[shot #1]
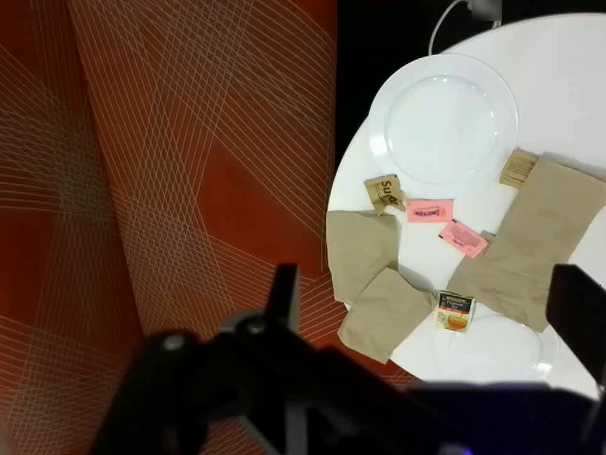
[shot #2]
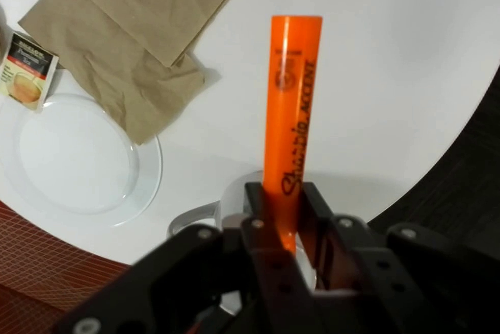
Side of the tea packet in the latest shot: left.
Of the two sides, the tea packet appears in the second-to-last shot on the right.
